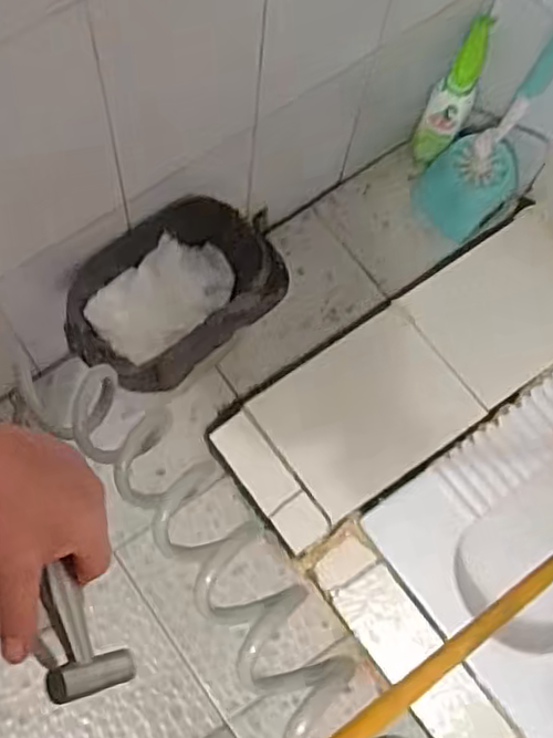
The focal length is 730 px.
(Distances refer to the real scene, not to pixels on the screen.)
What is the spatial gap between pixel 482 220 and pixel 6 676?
105.2cm

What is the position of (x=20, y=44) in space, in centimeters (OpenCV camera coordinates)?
(-22.4, -27.7, 65.0)

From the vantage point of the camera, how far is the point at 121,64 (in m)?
0.75

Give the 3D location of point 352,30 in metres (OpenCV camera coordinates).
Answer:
(0.088, -0.411, 0.969)

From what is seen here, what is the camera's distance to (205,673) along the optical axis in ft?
3.42

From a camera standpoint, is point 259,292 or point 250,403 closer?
point 259,292

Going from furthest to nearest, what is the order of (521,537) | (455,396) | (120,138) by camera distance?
(521,537), (455,396), (120,138)

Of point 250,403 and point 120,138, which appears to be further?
point 250,403

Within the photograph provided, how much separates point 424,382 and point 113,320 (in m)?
0.51

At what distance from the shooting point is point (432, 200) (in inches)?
50.94

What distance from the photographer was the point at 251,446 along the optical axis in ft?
3.74

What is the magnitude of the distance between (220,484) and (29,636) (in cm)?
75.2

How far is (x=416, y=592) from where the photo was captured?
106.1 centimetres

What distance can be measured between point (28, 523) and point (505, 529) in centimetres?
112.1

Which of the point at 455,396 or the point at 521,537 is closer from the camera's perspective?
the point at 455,396

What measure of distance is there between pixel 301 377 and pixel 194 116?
18.44 inches

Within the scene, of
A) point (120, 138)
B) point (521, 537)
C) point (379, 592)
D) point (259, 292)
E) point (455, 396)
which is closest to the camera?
point (120, 138)

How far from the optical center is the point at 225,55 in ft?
2.70

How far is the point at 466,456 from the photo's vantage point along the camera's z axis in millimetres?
1149

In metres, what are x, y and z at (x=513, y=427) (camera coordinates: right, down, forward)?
(0.366, 0.097, 1.176)

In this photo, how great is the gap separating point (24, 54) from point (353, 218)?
72.4 cm

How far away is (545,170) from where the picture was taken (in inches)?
47.65

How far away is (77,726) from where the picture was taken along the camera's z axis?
1.00 meters
